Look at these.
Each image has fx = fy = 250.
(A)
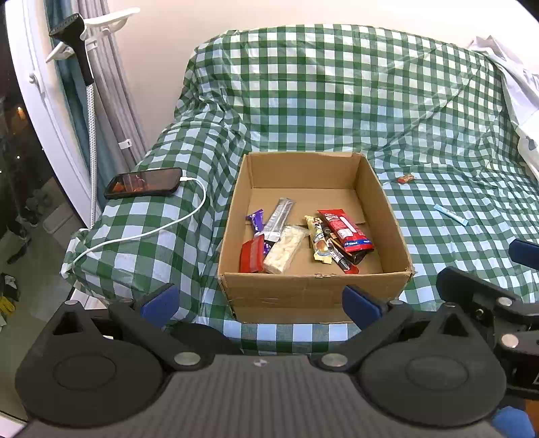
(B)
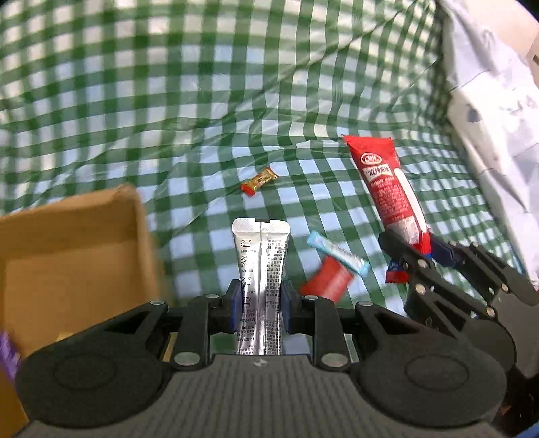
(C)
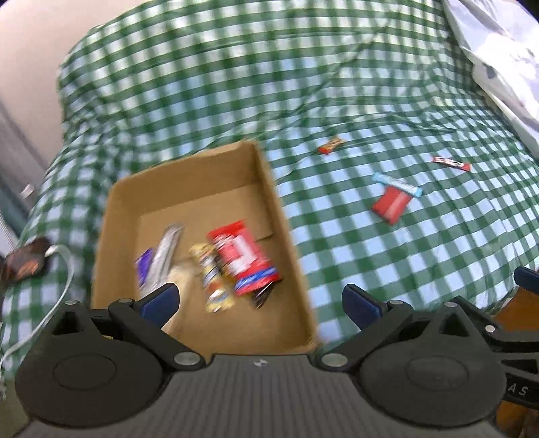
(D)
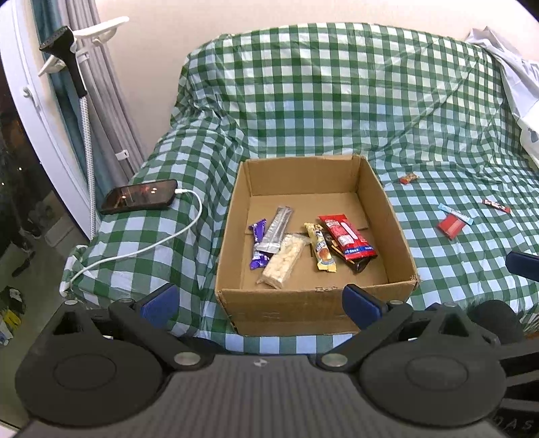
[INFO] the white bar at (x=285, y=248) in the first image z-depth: 45 centimeters
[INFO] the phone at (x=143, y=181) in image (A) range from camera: 45 centimeters
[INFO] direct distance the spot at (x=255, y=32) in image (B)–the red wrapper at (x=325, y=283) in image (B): 44 centimeters
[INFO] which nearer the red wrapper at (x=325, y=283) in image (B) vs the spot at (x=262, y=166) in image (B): the red wrapper at (x=325, y=283) in image (B)
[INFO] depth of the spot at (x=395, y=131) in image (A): 70 centimeters
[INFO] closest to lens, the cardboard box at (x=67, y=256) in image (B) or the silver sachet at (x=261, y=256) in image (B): the silver sachet
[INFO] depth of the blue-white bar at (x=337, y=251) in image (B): 38 centimeters
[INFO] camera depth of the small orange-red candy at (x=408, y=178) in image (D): 61 centimeters
